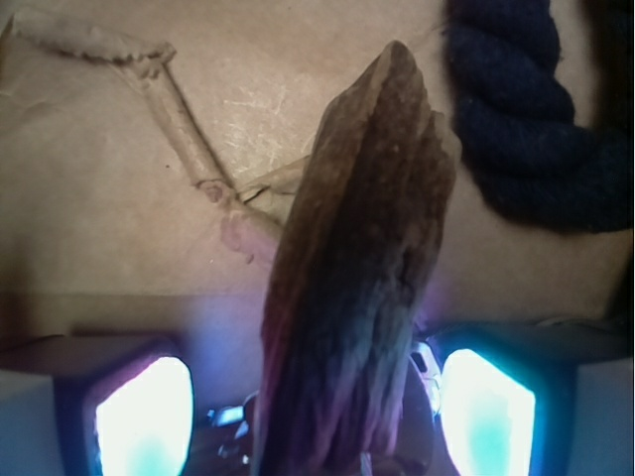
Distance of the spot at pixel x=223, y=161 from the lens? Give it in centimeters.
6.2 cm.

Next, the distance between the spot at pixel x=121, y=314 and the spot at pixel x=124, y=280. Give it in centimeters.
0.7 cm.

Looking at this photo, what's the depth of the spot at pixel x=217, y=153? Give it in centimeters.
6.2 cm.

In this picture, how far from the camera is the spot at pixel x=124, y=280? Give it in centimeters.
6.4 cm.

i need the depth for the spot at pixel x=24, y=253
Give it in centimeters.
6.1 cm.

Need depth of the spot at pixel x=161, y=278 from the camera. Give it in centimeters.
6.5 cm.

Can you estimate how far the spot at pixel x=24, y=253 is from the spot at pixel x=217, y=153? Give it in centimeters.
4.4 cm.

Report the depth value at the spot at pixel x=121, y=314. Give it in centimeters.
6.5 cm.

